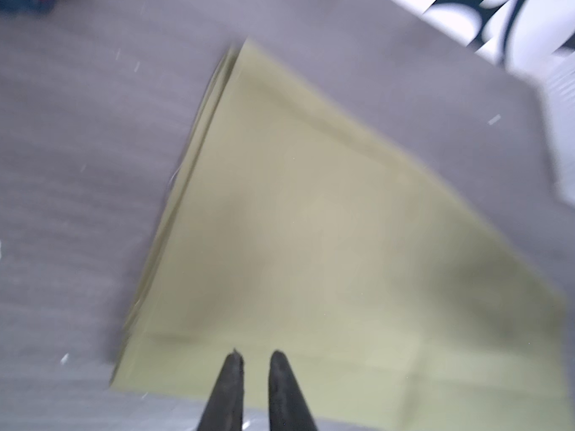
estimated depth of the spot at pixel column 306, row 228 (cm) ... 23.8
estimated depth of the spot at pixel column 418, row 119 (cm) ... 34.0
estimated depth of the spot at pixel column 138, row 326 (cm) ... 16.6
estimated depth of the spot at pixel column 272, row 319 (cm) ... 20.8
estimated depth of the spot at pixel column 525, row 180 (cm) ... 41.4
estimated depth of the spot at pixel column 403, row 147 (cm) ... 31.8
